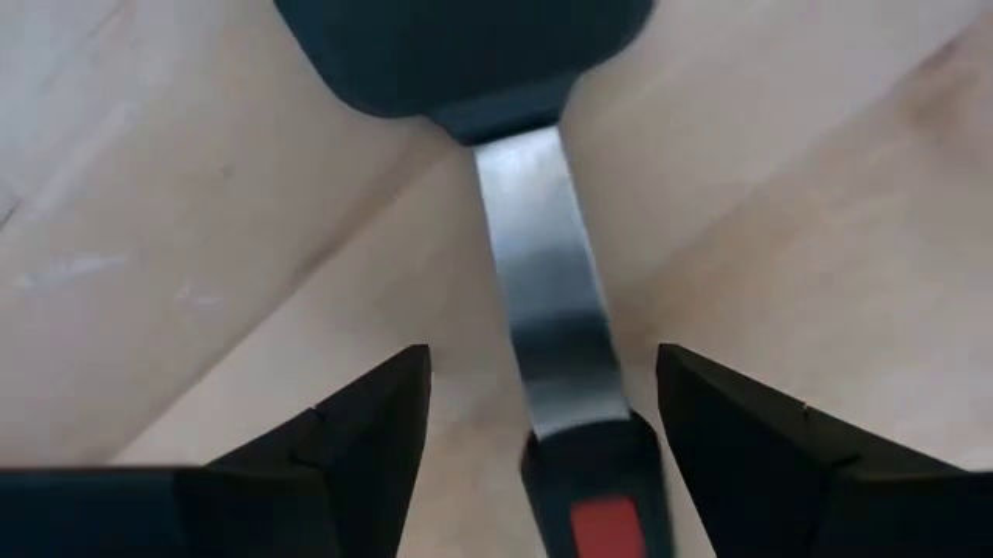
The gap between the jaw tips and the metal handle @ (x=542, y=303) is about 0.018 m.
